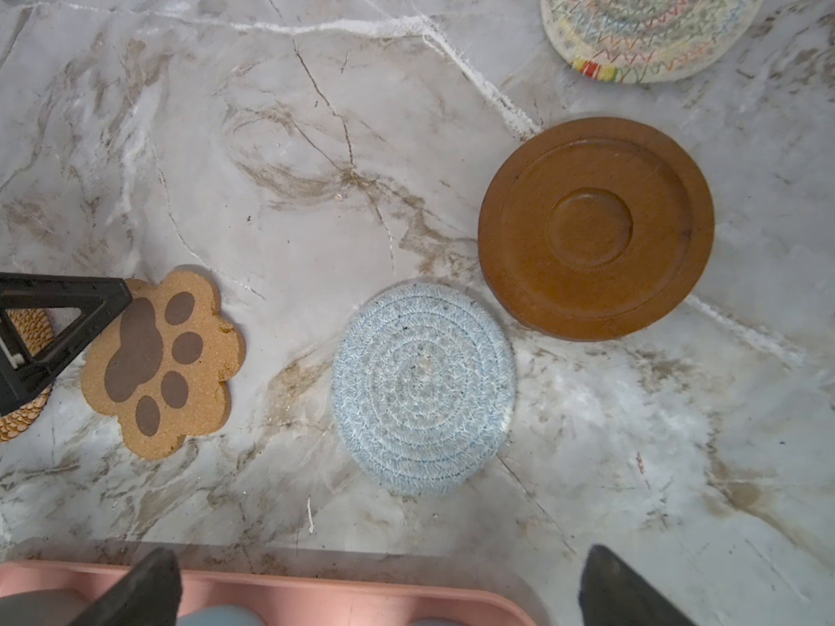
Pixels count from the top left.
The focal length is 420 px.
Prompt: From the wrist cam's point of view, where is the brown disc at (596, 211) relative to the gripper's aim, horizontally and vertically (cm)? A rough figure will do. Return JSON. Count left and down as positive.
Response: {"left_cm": -11, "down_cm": -4}

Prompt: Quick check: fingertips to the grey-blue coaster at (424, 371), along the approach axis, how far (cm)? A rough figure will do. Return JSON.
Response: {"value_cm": 13}

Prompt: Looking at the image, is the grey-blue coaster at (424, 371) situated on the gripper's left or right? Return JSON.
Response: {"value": "right"}

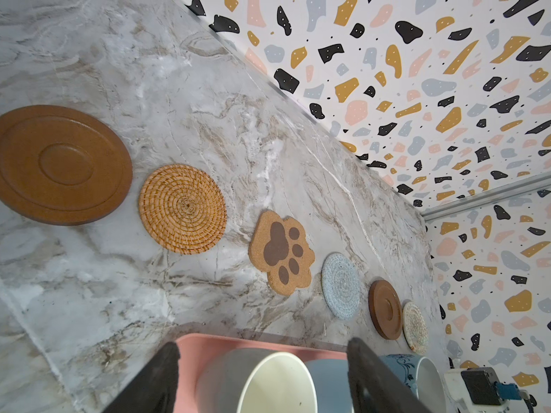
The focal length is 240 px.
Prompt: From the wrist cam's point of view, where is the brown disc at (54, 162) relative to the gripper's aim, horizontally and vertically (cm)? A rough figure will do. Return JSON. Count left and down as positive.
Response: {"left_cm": 19, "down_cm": -4}

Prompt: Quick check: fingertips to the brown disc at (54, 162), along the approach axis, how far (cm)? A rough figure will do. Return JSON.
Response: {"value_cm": 16}

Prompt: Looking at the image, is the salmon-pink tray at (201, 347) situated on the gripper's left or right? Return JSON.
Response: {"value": "left"}

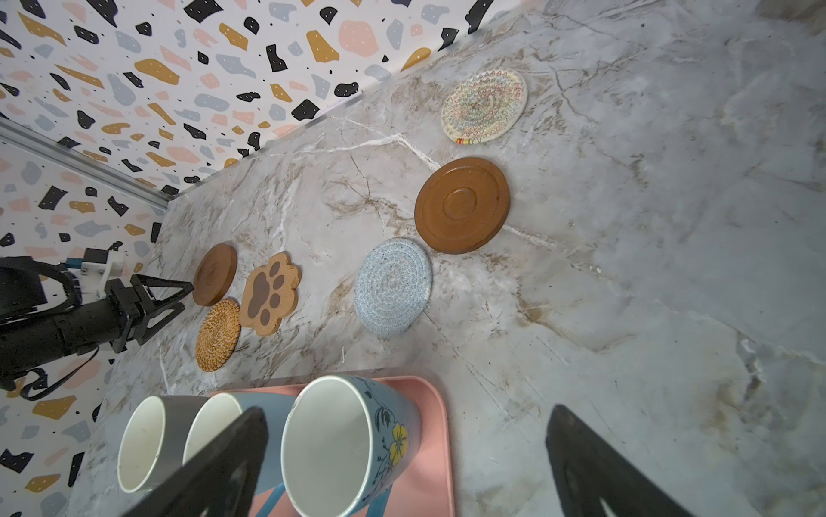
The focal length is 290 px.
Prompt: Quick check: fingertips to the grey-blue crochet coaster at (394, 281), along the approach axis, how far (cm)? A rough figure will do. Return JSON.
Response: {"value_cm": 23}

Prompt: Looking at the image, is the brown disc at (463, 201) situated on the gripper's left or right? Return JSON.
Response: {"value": "right"}

